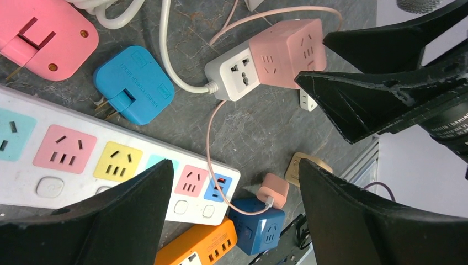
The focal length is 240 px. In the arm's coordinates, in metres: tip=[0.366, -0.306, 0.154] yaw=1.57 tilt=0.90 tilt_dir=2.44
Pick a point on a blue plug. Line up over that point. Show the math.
Blue plug: at (132, 82)
Where the gripper would land: (150, 126)
Offset right in the image ≈ -0.020 m
Offset up in the image ≈ 0.048 m
Image right, in the arm's axes = (cos(yaw), sin(yaw)) = (cos(1.57), sin(1.57)) = (0.001, 1.000)
Image up, in the arm's axes = (-sin(yaw), cos(yaw)) = (-1.000, 0.001)
Move = offset right × image right + offset up × image up = -0.020 × (0.001, 1.000) + 0.048 × (-1.000, 0.001) = (-0.048, -0.020) m
Goal = tip + move = (0.366, -0.306) + (-0.048, -0.020) = (0.318, -0.326) m
Distance to move = √((-0.048)² + (-0.020)²) = 0.052 m
Lined up before moving (within 0.02 m)? 0.052 ≥ 0.02, so no
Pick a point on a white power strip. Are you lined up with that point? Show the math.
White power strip: at (70, 154)
Where the gripper would land: (150, 126)
Offset right in the image ≈ -0.077 m
Offset up in the image ≈ -0.007 m
Image right, in the arm's axes = (cos(yaw), sin(yaw)) = (cos(1.57), sin(1.57)) = (0.001, 1.000)
Image up, in the arm's axes = (-sin(yaw), cos(yaw)) = (-1.000, 0.001)
Move = offset right × image right + offset up × image up = -0.077 × (0.001, 1.000) + (-0.007) × (-1.000, 0.001) = (0.007, -0.077) m
Goal = tip + move = (0.366, -0.306) + (0.007, -0.077) = (0.373, -0.383) m
Distance to move = √(0.007² + (-0.077)²) = 0.077 m
Lined up (within 0.02 m)? 0.077 ≥ 0.02, so no
